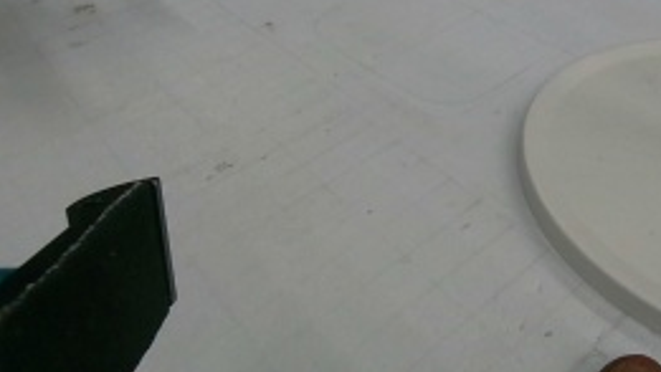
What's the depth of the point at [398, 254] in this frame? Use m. 0.235 meters
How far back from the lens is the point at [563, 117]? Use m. 0.267 meters
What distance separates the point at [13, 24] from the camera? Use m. 0.433 meters
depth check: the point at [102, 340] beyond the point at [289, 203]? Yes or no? No
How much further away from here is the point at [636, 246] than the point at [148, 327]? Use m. 0.124 meters
